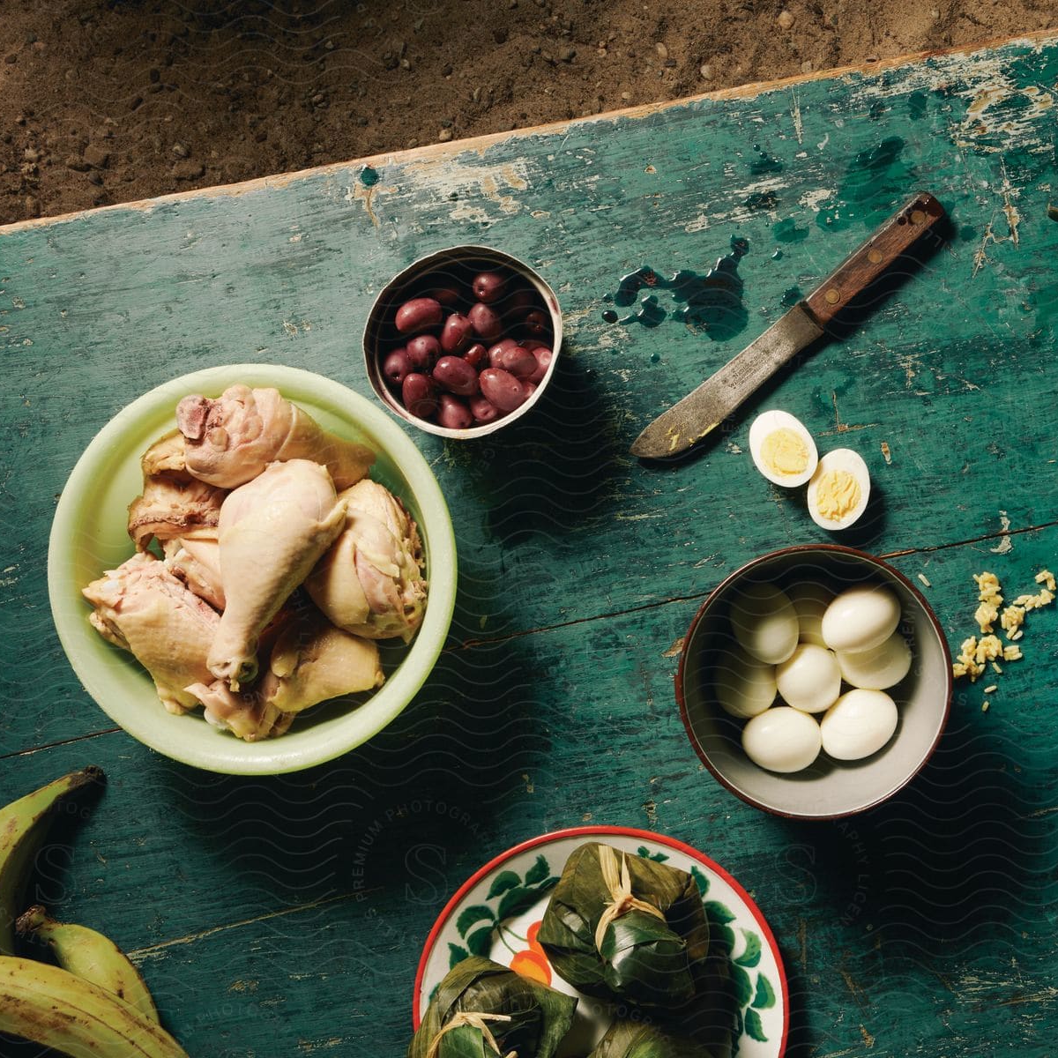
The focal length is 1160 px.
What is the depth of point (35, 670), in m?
0.828
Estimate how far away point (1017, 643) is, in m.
0.814
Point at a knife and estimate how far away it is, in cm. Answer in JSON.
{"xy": [786, 335], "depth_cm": 81.3}
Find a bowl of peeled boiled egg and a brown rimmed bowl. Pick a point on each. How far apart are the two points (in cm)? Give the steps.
Bowl of peeled boiled egg: at (815, 681), depth ~ 76.9 cm
Brown rimmed bowl: at (823, 773), depth ~ 77.6 cm
Gap in the image plane ~ 6.3 cm
Depth gap = 77.6 - 76.9 = 0.7 cm
Total distance = sqrt(gap in the image plane**2 + depth gap**2) = sqrt(6.3**2 + 0.7**2) = 6.3 cm
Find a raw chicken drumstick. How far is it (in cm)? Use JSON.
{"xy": [269, 555], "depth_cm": 67.3}
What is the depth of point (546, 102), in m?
1.049
